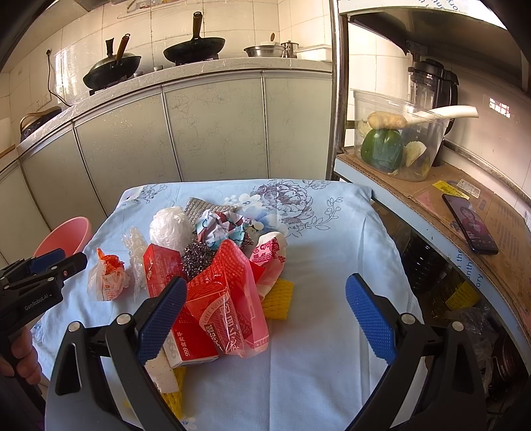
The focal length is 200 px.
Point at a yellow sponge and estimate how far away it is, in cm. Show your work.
Location: (275, 304)
Edge pixels: (265, 296), (290, 302)
Size in pixels = √((290 − 265)² + (302 − 296)²) = 26 px
True size ≈ 2.5 cm
Depth = focal length × true size / size in pixels = 200 × 2.5 / 26 = 19.2 cm
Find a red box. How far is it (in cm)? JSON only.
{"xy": [187, 346], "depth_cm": 13.8}
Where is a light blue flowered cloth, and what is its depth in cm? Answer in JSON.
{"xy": [318, 371], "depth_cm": 14.4}
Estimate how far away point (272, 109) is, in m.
0.789
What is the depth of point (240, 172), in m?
0.900
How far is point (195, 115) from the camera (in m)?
0.676
